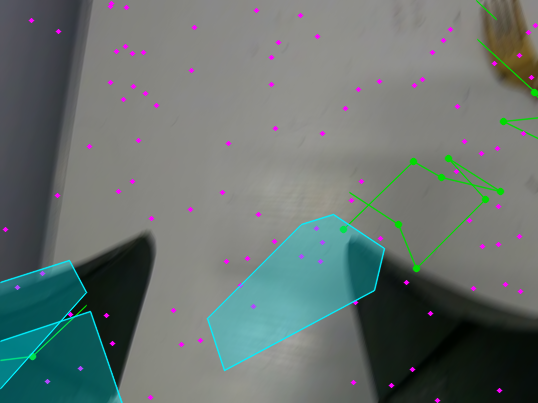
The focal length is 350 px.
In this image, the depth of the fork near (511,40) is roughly 22.3cm.
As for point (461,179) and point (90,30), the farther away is point (90,30).
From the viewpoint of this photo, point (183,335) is 25.3cm away.
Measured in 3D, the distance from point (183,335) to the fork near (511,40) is 29.7cm.
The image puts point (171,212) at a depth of 26.6cm.
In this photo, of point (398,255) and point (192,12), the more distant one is point (192,12).
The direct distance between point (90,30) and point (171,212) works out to 18.5cm.
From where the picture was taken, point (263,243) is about 24.8cm away.
